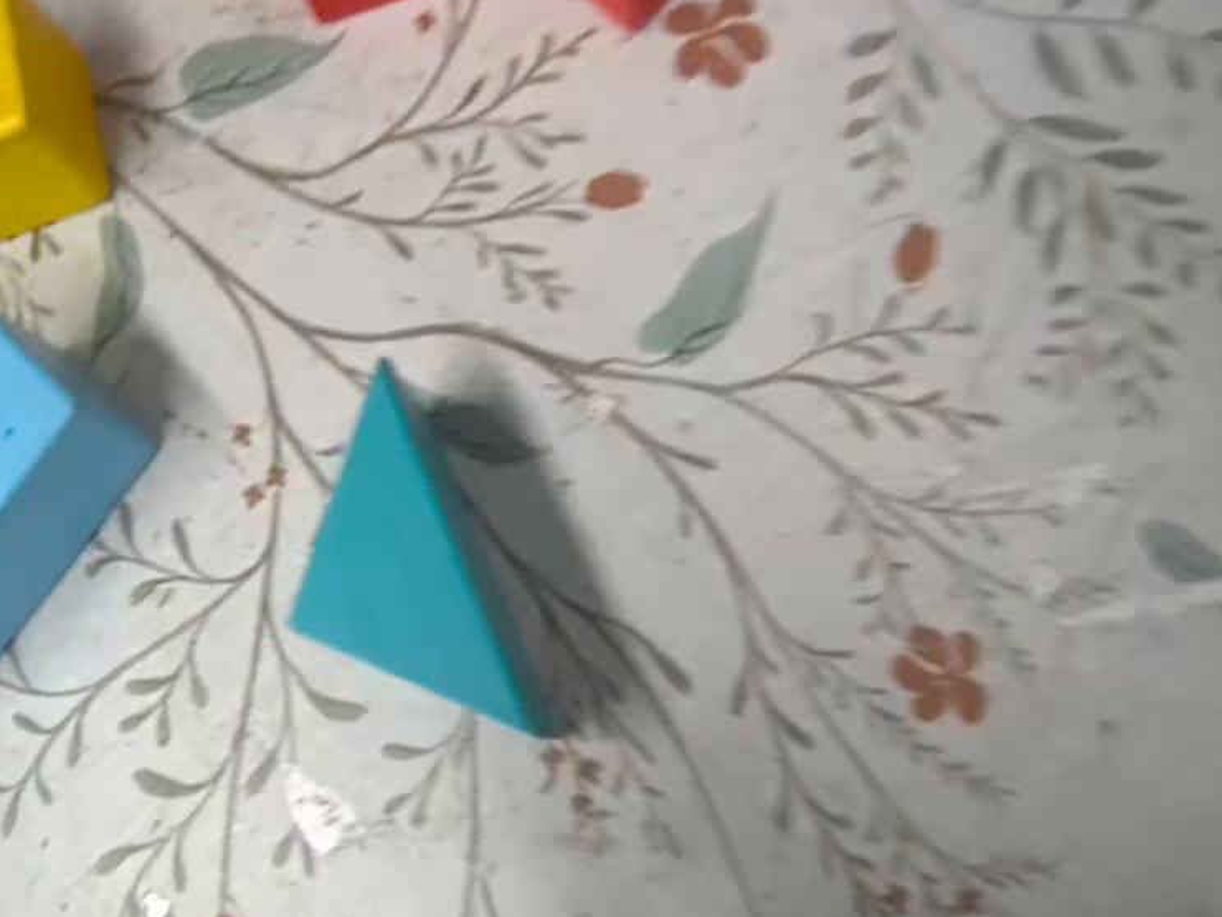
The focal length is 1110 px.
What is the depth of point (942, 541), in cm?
17.1
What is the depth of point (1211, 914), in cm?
15.8
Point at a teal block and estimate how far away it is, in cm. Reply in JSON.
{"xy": [395, 603], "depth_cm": 15.6}
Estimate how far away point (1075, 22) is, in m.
0.176
